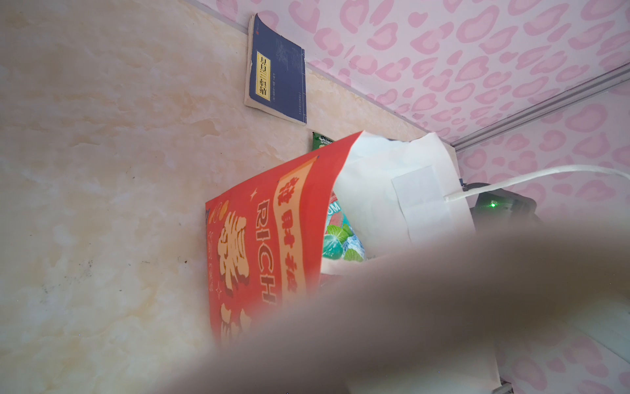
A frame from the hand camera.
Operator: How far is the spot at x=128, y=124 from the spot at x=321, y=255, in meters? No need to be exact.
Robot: 0.34 m
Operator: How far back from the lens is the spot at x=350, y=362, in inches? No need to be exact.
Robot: 7 in
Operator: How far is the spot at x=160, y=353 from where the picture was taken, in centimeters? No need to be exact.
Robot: 26 cm
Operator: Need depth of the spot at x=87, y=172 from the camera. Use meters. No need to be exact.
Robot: 0.27 m
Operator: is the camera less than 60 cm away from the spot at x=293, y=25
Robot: Yep
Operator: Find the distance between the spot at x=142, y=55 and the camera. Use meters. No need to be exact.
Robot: 0.33 m
